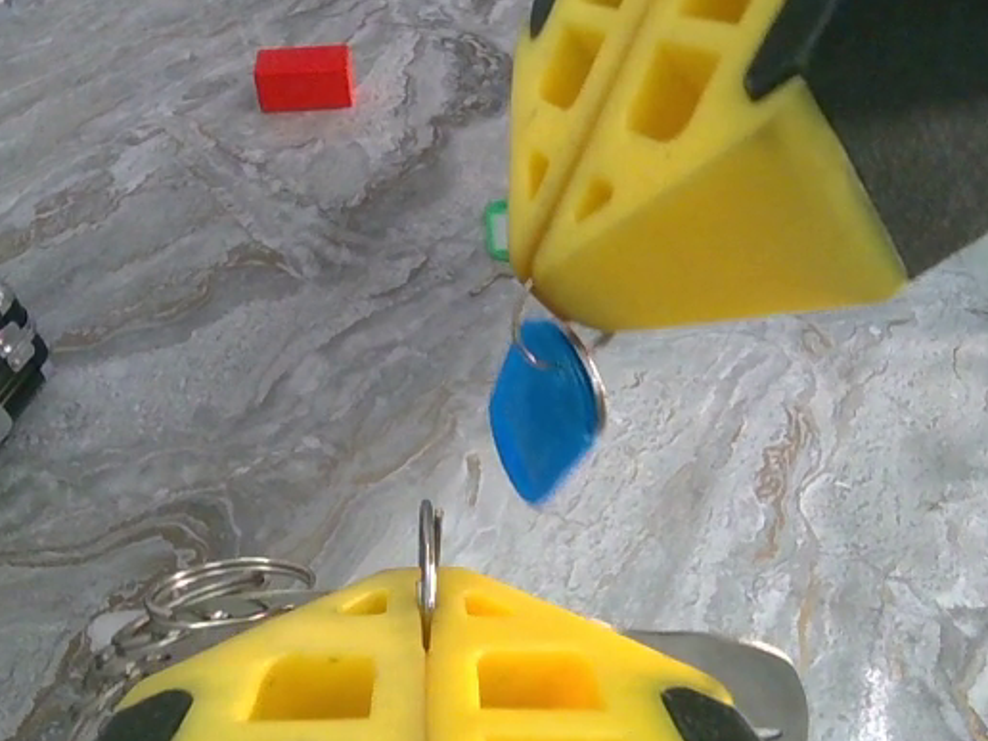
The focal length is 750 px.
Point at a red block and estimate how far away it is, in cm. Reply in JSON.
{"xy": [307, 77], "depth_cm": 47.4}
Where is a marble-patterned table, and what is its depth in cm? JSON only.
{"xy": [267, 309], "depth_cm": 37.7}
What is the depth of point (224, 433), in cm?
33.0
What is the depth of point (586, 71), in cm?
10.2
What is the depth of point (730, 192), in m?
0.076
